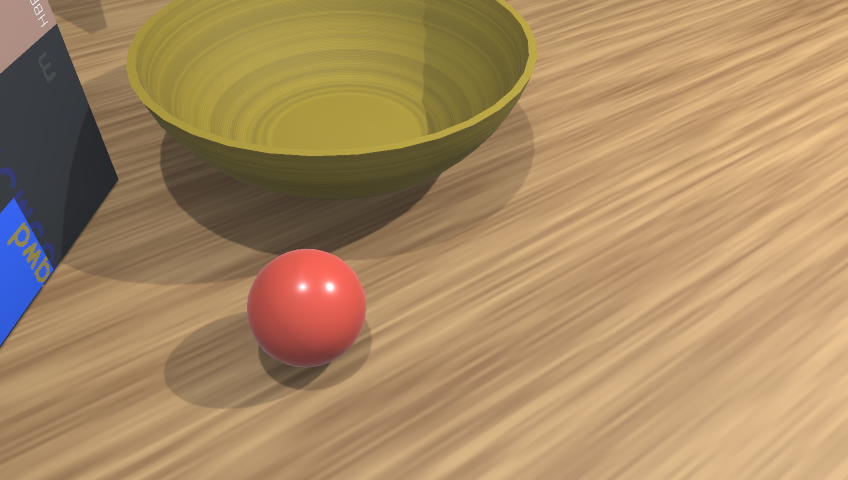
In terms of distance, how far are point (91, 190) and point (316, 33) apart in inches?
4.95

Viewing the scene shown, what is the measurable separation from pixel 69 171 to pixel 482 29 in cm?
17.2

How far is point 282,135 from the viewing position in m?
0.272

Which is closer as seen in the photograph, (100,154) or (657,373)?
(657,373)

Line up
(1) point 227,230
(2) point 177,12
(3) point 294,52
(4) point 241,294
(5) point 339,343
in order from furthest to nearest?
(3) point 294,52 → (2) point 177,12 → (1) point 227,230 → (4) point 241,294 → (5) point 339,343

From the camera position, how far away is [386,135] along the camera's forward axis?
10.76 inches

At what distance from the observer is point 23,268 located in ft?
0.664

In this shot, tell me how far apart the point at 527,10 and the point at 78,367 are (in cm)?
29.9

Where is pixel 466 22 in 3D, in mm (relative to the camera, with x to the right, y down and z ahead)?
(19, -97, 285)

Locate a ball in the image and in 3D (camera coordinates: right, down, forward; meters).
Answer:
[306,308], at (-0.031, 0.018, 0.171)

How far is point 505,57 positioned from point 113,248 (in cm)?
16.7

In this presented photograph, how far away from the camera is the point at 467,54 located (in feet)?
0.931

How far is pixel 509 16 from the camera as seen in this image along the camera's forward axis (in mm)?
263

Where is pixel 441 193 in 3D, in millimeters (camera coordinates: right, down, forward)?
(7, -18, 253)

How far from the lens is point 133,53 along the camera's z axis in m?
0.231

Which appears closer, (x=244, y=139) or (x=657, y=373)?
(x=657, y=373)

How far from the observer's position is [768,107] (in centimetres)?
30.3

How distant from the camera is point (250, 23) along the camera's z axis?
0.290 m
